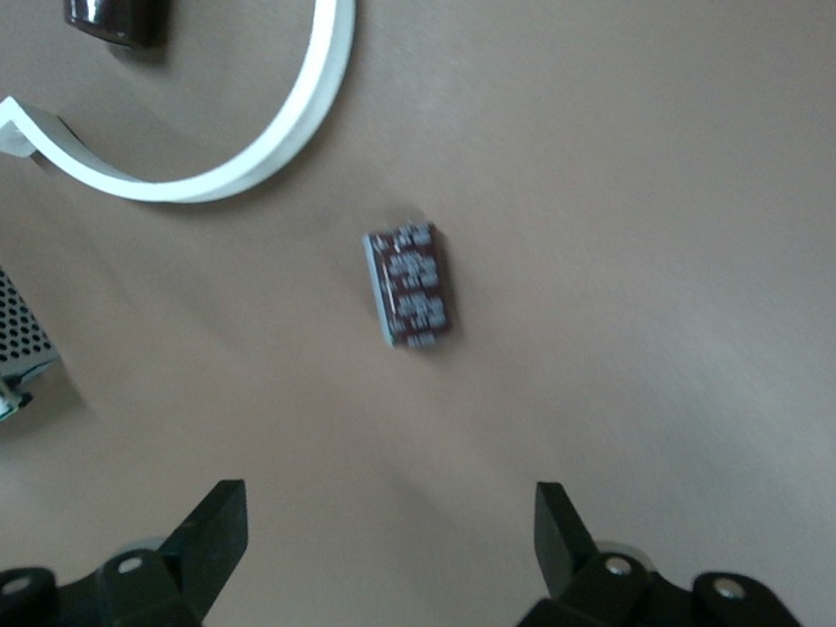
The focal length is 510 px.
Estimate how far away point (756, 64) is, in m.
0.19
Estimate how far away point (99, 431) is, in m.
0.27
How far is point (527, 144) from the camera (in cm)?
21.0
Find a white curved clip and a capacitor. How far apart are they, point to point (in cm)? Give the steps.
White curved clip: at (250, 149), depth ≈ 20.3 cm
Capacitor: at (412, 286), depth ≈ 20.6 cm
Offset in the image plane ≈ 8.5 cm
Depth offset = 20.6 − 20.3 = 0.3 cm
Straight-line distance = √(offset in the image plane² + depth offset²) = √(8.5² + 0.3²) = 8.5 cm
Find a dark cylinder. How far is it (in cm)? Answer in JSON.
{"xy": [119, 20], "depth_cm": 20.4}
